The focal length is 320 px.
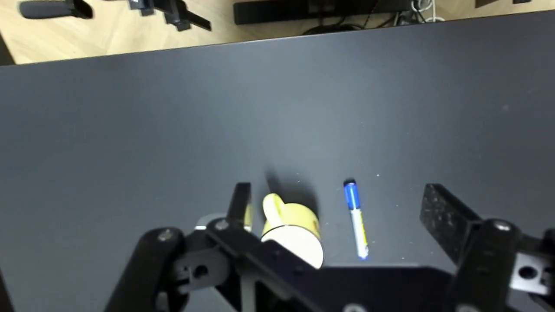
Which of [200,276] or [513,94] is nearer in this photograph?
[200,276]

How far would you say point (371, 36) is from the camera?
43.1 centimetres

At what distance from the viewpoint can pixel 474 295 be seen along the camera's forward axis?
7.4 centimetres

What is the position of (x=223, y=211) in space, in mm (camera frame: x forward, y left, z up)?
(526, 92, -89)

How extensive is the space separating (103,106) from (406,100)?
453mm

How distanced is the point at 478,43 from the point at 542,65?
0.295 ft

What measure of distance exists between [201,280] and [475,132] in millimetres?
466

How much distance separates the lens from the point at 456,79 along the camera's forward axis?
0.438 meters

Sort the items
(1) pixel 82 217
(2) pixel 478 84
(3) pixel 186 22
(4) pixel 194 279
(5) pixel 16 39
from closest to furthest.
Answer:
(4) pixel 194 279 < (2) pixel 478 84 < (3) pixel 186 22 < (1) pixel 82 217 < (5) pixel 16 39

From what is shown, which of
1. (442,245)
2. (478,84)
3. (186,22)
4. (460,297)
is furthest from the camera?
(186,22)

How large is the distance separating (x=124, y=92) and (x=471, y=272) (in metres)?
0.507

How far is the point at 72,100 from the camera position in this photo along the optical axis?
0.494m

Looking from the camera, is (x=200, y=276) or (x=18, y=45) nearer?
(x=200, y=276)

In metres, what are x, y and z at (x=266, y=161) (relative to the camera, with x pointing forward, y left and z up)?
(0.495, 0.019, -0.006)

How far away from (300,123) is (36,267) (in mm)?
559

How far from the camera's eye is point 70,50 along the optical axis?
1254 mm

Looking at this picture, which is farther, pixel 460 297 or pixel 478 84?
pixel 478 84

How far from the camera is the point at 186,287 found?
112 millimetres

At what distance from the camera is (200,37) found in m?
1.198

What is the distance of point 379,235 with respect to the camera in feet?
1.689

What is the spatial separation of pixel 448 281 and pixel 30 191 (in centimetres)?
66.1

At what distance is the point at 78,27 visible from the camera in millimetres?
1225

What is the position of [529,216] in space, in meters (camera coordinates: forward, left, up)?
(0.486, -0.381, -0.089)
